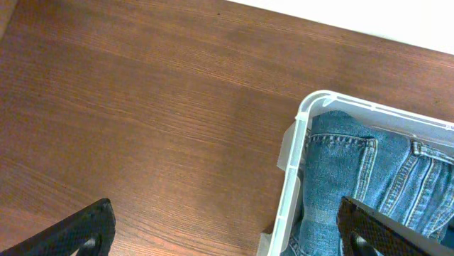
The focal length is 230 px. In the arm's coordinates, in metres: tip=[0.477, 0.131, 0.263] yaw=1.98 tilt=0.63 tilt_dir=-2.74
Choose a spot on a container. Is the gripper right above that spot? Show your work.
Container: pixel (429, 130)
Where the gripper would land: (226, 179)
Offset right in the picture ≈ 0.223 m
Offset up in the picture ≈ 0.060 m
Picture right, in the arm's axes = (cos(yaw), sin(yaw)) = (cos(1.98), sin(1.98)) = (-0.398, 0.917)
Picture up, in the arm's axes = (-sin(yaw), cos(yaw)) = (-0.917, -0.398)
Move = offset right × picture right + offset up × picture up = 0.223 × (-0.398, 0.917) + 0.060 × (-0.917, -0.398) = (-0.144, 0.181) m
Target = tip + move = (0.477, 0.131) + (-0.144, 0.181) = (0.333, 0.312) m
Length of the move = √((-0.144)² + 0.181²) = 0.231 m
Lined up (within 0.02 m)? 0.231 ≥ 0.02, so no
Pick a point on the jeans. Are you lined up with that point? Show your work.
Jeans: pixel (366, 164)
Where the gripper would land: (226, 179)
Offset right in the picture ≈ 0.149 m
Offset up in the picture ≈ 0.022 m
Picture right, in the arm's axes = (cos(yaw), sin(yaw)) = (cos(1.98), sin(1.98)) = (-0.398, 0.917)
Picture up, in the arm's axes = (-sin(yaw), cos(yaw)) = (-0.917, -0.398)
Move = offset right × picture right + offset up × picture up = 0.149 × (-0.398, 0.917) + 0.022 × (-0.917, -0.398) = (-0.079, 0.128) m
Target = tip + move = (0.477, 0.131) + (-0.079, 0.128) = (0.398, 0.259) m
Length of the move = √((-0.079)² + 0.128²) = 0.150 m
Lined up (within 0.02 m)? 0.150 ≥ 0.02, so no
